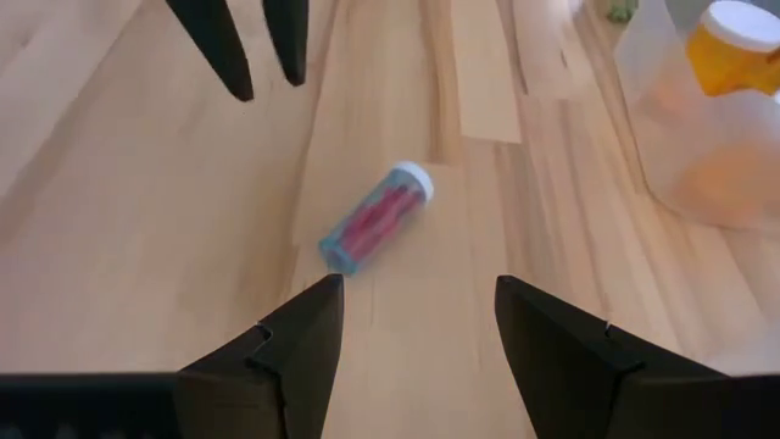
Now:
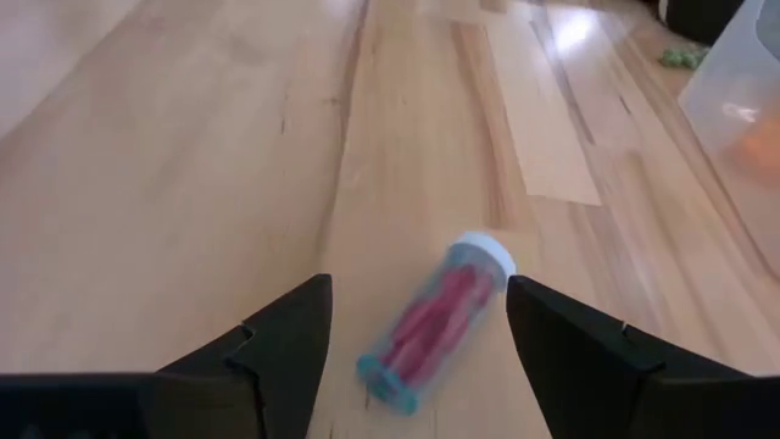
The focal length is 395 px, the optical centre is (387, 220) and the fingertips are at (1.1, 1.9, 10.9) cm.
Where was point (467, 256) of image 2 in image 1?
[401, 178]
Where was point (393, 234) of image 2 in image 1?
[351, 164]
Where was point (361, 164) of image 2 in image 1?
[331, 114]
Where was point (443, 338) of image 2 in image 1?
[377, 230]
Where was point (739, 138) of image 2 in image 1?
[651, 85]
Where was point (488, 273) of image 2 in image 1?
[413, 191]
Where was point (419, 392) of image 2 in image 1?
[361, 263]
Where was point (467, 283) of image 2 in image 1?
[398, 196]
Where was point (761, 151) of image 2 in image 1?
[664, 97]
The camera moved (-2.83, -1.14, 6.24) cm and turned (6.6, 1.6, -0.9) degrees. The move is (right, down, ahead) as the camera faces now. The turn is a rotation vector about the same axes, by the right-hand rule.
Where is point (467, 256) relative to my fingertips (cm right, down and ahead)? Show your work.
Same point in image 1: (401, 178)
Lens distortion: small
Without the rotation = (401, 178) rotated by (-6.6, -1.6, 0.9) degrees = (390, 224)
Shift in x = 390 - 467 = -77 px
Pixels from centre = 390 - 387 = 3 px
Depth = (focal length * move right - pixels from centre * move ahead) / shift = (395 * (-2.83) - 3 * 6.24) / (-77) = (-1117.85 - 18.72) / (-77) = -1136.57 / (-77) = 14.8 cm
Right of the camera = (x - centre x) * depth / focal length = (467 - 387) * 14.8 / 395 = 3.0 cm
Down from the camera = (y - centre y) * depth / focal length = (256 - 220) * 14.8 / 395 = 1.3 cm
Offset = (right, down, depth) - fingertips = (3.0, 1.3, 14.8) - (1.1, 1.9, 10.9) = (1.9, -0.6, 3.9) cm
Between the fingers? no
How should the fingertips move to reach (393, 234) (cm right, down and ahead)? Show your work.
Same point in image 1: (351, 164)
Lens distortion: small
Without the rotation = (351, 164) rotated by (-6.6, -1.6, 0.9) degrees = (341, 209)
Shift in x = 341 - 393 = -52 px
Pixels from centre = 341 - 387 = -46 px
Depth = (focal length * move right - pixels from centre * move ahead) / shift = (395 * (-2.83) - (-46) * 6.24) / (-52) = (-1117.85 - (-287.04)) / (-52) = -830.81 / (-52) = 16.0 cm
Right of the camera = (x - centre x) * depth / focal length = (393 - 387) * 16.0 / 395 = 0.2 cm
Down from the camera = (y - centre y) * depth / focal length = (234 - 220) * 16.0 / 395 = 0.6 cm
Offset = (right, down, depth) - fingertips = (0.2, 0.6, 16.0) - (1.1, 1.9, 10.9) = (-0.9, -1.3, 5.1) cm
Between the fingers? no
